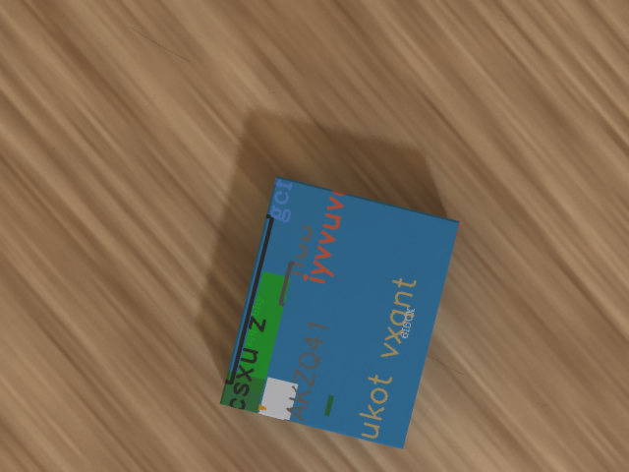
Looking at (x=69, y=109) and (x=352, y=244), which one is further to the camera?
(x=69, y=109)

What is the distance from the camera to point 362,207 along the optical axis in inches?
12.17

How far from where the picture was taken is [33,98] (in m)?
0.34

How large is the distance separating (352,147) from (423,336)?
80 millimetres

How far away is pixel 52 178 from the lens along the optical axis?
335 mm

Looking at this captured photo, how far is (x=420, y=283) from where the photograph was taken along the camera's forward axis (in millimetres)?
310

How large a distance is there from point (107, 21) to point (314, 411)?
0.565ft

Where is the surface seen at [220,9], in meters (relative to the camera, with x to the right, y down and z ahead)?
(-0.037, -0.090, 0.334)

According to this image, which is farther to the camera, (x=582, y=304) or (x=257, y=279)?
(x=582, y=304)

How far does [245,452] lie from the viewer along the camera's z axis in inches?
13.25

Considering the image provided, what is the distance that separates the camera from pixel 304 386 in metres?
0.31

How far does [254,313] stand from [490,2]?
0.505 ft

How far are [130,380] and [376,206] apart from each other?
0.12m

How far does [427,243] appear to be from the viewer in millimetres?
309

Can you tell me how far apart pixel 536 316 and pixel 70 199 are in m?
0.19

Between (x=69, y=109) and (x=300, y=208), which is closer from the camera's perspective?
(x=300, y=208)

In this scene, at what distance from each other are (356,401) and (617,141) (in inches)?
5.75

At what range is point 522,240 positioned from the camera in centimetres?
33.6

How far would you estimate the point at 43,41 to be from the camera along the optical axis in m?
0.34

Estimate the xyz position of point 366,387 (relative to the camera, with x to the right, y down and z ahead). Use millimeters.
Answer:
(19, 56, 310)

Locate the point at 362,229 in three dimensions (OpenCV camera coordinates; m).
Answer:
(0.017, -0.002, 0.309)
